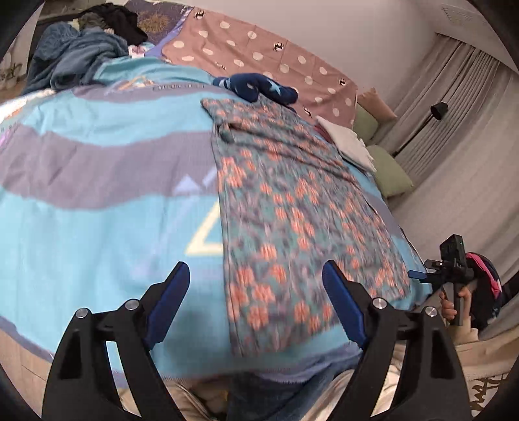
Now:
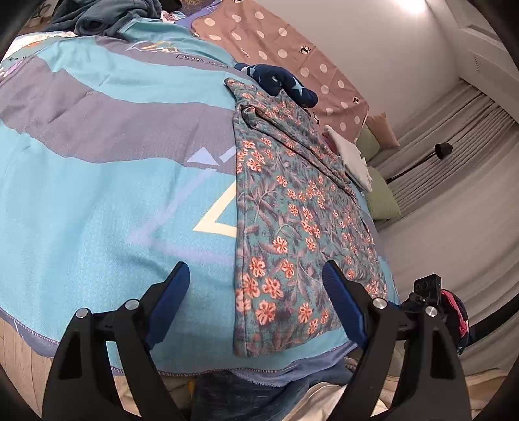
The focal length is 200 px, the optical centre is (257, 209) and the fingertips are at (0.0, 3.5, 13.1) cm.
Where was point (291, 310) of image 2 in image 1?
[286, 311]
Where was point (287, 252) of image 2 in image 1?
[276, 257]
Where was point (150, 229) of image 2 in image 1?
[149, 262]
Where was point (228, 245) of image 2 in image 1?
[216, 262]
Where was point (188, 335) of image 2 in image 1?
[190, 344]
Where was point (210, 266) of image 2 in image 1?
[202, 283]
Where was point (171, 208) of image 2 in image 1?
[164, 239]
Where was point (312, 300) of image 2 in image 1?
[308, 299]
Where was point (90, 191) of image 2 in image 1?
[96, 237]
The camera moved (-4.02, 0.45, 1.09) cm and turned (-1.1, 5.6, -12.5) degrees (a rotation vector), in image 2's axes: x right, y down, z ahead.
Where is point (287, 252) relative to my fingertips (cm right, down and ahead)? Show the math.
Same point in image 1: (276, 257)
Lens distortion: small
With the camera's turn undone = (276, 257) rotated by (1.1, -5.6, 12.5) degrees = (246, 254)
Parallax in x = 246 - 287 = -41 px
Pixels from centre = 246 - 257 = -11 px
Depth = (focal length * move right - pixels from centre * move ahead) / parallax = (200 * (-4.02) - (-11) * 1.09) / (-41) = (-804 - (-11.99)) / (-41) = -792.01 / (-41) = 19.3 cm
Right of the camera: about 2.9 cm
Down from the camera: about 4.3 cm
From the fingertips = (right, down, depth) - fingertips = (2.9, 4.3, 19.3) - (0.0, 3.5, 13.1) = (2.9, 0.8, 6.2) cm
Is that point where the fingertips would close? no
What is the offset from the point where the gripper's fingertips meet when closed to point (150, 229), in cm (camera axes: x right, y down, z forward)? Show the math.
Same point in image 1: (149, 262)
Lens distortion: too large to triangulate
Depth: about 14.3 cm
Right of the camera: about -8.6 cm
Down from the camera: about 1.6 cm
From the fingertips = (right, down, depth) - fingertips = (-8.6, 1.6, 14.3) - (0.0, 3.5, 13.1) = (-8.6, -1.9, 1.2) cm
Is that point where the fingertips would close? no
